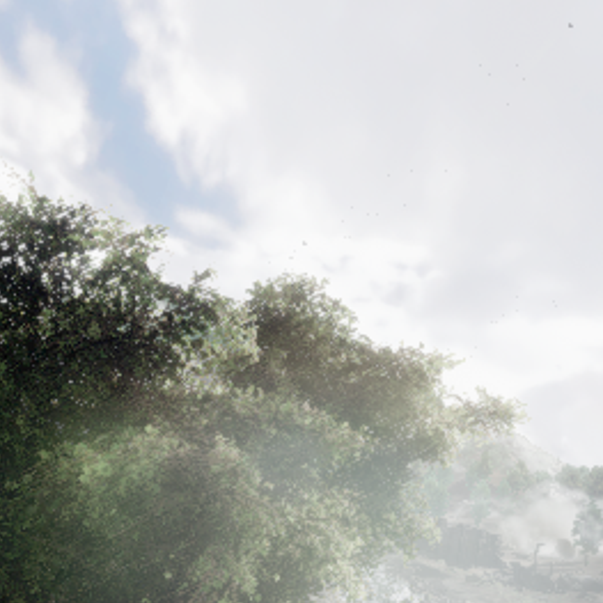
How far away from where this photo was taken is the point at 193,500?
7.66m

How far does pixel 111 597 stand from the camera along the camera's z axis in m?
9.00

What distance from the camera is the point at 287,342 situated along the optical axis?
2129cm

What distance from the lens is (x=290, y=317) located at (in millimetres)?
22086

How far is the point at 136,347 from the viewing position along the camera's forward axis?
8659 mm

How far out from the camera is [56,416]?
9.76 metres

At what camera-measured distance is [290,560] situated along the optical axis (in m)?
11.8
